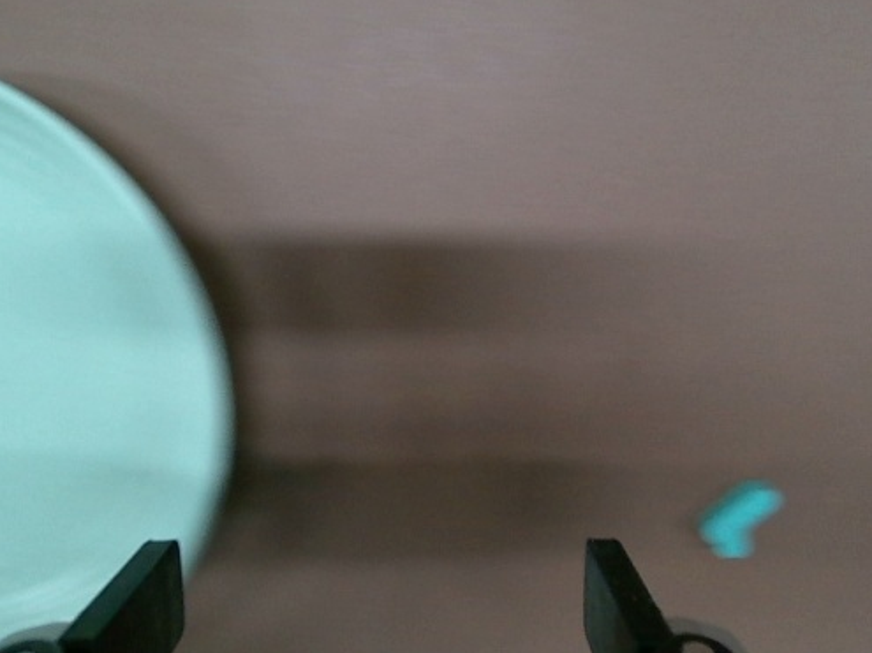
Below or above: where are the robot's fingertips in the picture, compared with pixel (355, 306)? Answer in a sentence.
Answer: The robot's fingertips appear below pixel (355, 306) in the picture.
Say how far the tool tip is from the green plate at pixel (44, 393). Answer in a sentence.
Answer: The Euclidean distance from the gripper fingertips to the green plate is 122 mm.
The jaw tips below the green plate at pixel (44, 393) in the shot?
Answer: Yes.
